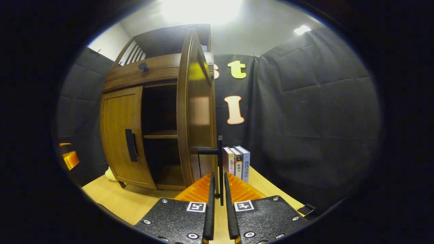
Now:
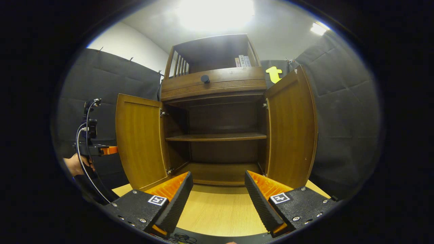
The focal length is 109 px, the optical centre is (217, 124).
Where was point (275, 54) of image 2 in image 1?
[241, 49]
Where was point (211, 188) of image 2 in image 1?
[158, 193]
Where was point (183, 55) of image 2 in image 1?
[141, 45]
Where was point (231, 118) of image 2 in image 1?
hidden
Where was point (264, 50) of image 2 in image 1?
[231, 44]
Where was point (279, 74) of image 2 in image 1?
[242, 69]
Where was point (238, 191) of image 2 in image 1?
hidden
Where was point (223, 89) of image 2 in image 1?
[159, 77]
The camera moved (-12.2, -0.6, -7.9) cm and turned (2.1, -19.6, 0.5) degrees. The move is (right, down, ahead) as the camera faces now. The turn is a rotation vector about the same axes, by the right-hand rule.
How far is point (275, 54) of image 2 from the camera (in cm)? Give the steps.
In image 1: (241, 49)
Lens distortion: too large to triangulate
Estimated depth ≈ 109.8 cm
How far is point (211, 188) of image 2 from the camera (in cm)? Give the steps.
In image 1: (158, 193)
Lens distortion: too large to triangulate
Estimated depth ≈ 57.4 cm
